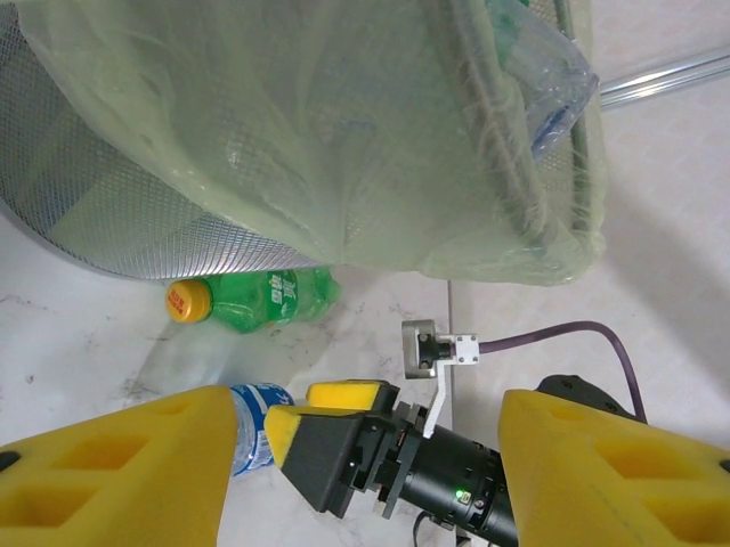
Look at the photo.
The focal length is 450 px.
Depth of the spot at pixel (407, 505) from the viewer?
58.5 cm

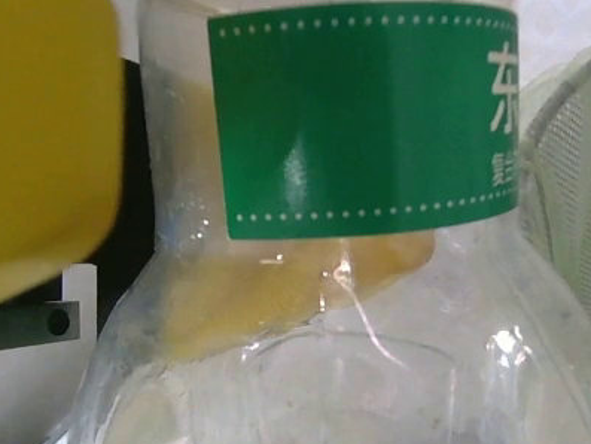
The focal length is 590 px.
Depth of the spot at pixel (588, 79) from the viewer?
27.3 cm

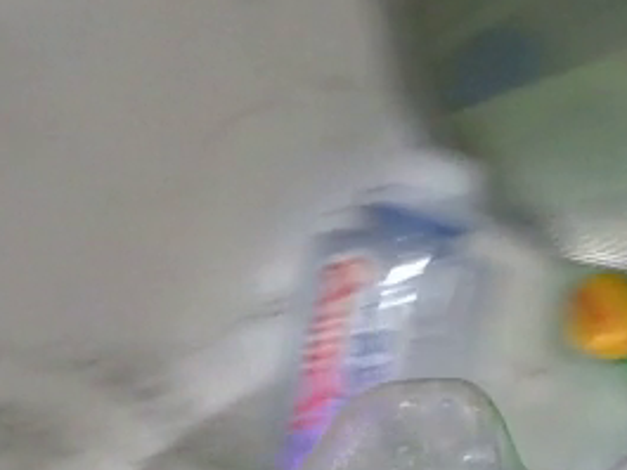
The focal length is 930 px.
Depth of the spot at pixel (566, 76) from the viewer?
23.0 cm

